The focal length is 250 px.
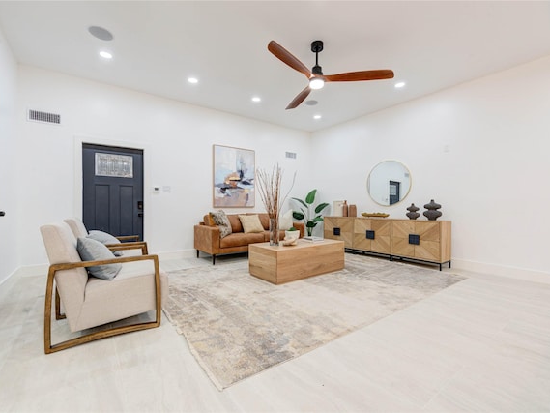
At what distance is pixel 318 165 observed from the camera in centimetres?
686

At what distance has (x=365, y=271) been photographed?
3.96 meters

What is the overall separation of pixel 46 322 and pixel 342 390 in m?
1.96

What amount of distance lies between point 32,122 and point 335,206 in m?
5.62

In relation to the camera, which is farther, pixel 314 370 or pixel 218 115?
pixel 218 115

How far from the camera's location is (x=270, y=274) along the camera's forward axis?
3.31 m

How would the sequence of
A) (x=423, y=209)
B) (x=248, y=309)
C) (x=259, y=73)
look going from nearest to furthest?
1. (x=248, y=309)
2. (x=259, y=73)
3. (x=423, y=209)

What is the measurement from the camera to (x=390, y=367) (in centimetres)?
162

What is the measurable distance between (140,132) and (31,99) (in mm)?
1470

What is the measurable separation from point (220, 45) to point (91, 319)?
10.7 ft

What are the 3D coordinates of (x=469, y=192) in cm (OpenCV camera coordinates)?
(321, -23, 423)

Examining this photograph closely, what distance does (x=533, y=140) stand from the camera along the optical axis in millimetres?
3639

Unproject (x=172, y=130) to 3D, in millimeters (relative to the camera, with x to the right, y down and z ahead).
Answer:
(-1995, -1484, 4835)

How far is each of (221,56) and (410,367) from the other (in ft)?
12.8

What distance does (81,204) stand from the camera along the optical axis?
3.94m

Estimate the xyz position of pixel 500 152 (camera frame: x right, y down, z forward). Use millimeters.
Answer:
(3430, -827, 3914)

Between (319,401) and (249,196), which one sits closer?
(319,401)

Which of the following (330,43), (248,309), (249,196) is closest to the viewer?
(248,309)

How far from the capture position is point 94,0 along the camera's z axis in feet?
8.07

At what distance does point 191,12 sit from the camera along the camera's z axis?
2630 millimetres

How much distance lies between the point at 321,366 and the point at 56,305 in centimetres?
230

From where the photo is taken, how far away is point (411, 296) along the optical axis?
2.90 meters

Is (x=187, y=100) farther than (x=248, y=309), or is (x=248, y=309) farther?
(x=187, y=100)
